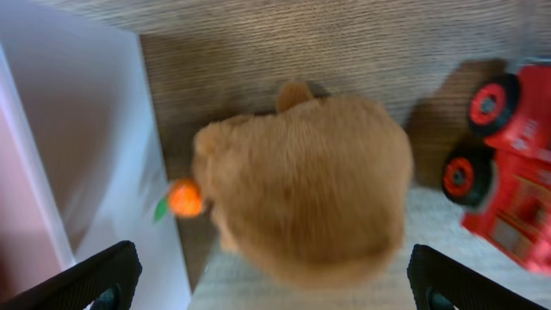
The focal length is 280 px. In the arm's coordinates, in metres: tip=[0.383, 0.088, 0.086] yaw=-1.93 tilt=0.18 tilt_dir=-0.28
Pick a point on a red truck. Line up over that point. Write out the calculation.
Red truck: at (496, 176)
Spot straight below the gripper: (273, 238)
Offset right in the picture: about 0.114 m
Offset up in the picture: about 0.011 m
Picture right, in the arm's axes = (cos(yaw), sin(yaw)) = (cos(-1.93), sin(-1.93)) = (-0.352, -0.936)
Picture up, in the arm's axes = (-sin(yaw), cos(yaw)) = (0.936, -0.352)
Move = offset right * picture right + offset up * picture up = 0.114 * (-0.352, -0.936) + 0.011 * (0.936, -0.352) = (-0.030, -0.111) m
Goal = tip + move = (0.383, 0.088) + (-0.030, -0.111) = (0.353, -0.023) m
Length of the move = sqrt((-0.030)^2 + (-0.111)^2) = 0.115 m
Lined up before moving (within 0.02 m)? 0.115 >= 0.02, so no
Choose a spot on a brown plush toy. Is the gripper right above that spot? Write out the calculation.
Brown plush toy: at (303, 169)
Spot straight below the gripper: (273, 238)
Offset right in the picture: about 0.011 m
Offset up in the picture: about 0.025 m
Picture right, in the arm's axes = (cos(yaw), sin(yaw)) = (cos(-1.93), sin(-1.93)) = (-0.352, -0.936)
Picture up, in the arm's axes = (-sin(yaw), cos(yaw)) = (0.936, -0.352)
Move = offset right * picture right + offset up * picture up = 0.011 * (-0.352, -0.936) + 0.025 * (0.936, -0.352) = (0.020, -0.019) m
Goal = tip + move = (0.383, 0.088) + (0.020, -0.019) = (0.403, 0.069) m
Length of the move = sqrt(0.020^2 + (-0.019)^2) = 0.028 m
Lined up (within 0.02 m)? 0.028 >= 0.02, so no
